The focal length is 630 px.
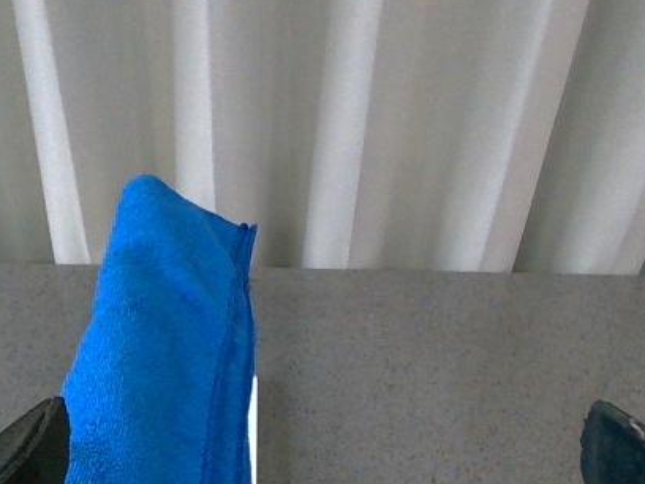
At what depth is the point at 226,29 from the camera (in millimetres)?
566

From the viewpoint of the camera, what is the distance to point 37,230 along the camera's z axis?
0.674m

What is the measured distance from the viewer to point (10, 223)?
673mm

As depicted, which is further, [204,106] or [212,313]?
[204,106]

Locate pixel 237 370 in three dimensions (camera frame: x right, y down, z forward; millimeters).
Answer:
(-46, 70, 336)

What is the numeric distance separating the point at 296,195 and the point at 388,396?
0.252m

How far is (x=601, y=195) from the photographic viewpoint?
71.5 cm

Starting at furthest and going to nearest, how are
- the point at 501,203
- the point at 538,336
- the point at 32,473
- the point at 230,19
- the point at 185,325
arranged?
the point at 501,203, the point at 538,336, the point at 230,19, the point at 185,325, the point at 32,473

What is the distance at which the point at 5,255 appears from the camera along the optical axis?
687mm

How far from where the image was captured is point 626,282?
75.8cm

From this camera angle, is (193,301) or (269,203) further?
(269,203)

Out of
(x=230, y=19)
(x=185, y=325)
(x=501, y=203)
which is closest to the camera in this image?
(x=185, y=325)

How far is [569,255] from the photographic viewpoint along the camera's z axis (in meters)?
0.761

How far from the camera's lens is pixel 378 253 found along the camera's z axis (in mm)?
726

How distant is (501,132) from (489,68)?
0.206ft

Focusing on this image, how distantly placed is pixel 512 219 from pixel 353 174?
7.62 inches

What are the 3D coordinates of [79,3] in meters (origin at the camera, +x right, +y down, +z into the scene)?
(-0.213, -0.209, 0.551)

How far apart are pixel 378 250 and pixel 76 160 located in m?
0.338

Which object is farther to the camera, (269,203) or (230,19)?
(269,203)

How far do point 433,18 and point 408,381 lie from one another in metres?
0.334

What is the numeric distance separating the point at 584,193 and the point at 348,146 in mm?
278

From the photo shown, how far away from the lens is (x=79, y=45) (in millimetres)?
565

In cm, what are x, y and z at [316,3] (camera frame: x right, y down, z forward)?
(-0.6, -21.4, 58.8)
